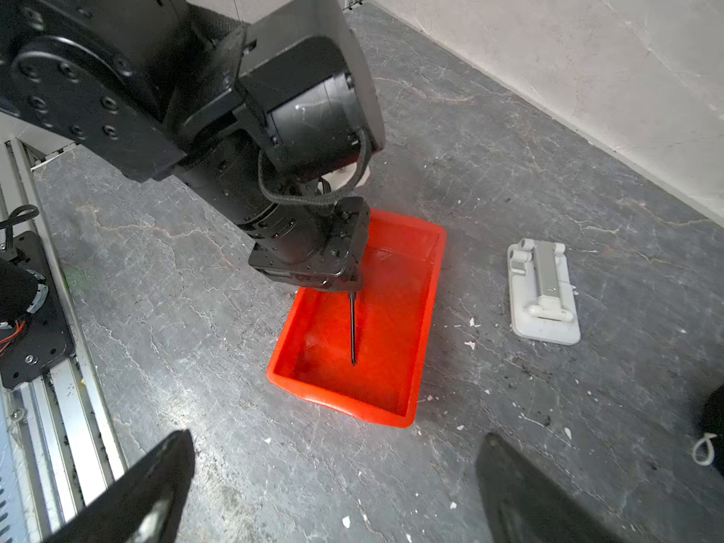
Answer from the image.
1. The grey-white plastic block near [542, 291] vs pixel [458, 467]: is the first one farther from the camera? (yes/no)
yes
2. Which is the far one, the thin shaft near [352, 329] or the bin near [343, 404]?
the thin shaft
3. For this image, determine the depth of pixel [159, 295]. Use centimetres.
about 35.7 cm
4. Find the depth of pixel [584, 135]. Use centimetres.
about 48.5 cm
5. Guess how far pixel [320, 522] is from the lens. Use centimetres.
about 27.2 cm
